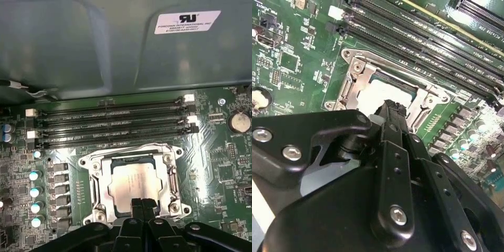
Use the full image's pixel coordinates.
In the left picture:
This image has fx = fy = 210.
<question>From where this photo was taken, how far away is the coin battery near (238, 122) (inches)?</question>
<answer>8.1 in, roughly.</answer>
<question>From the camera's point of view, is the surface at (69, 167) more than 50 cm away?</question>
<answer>no</answer>
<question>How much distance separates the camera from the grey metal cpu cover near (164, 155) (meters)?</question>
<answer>The camera is 0.199 m from the grey metal cpu cover near (164, 155).</answer>
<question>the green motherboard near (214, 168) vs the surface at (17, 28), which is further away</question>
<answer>The green motherboard near (214, 168), I'd say.</answer>
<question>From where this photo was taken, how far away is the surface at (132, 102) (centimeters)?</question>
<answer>That's 21.0 cm.</answer>
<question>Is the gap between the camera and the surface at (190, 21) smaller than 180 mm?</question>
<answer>yes</answer>
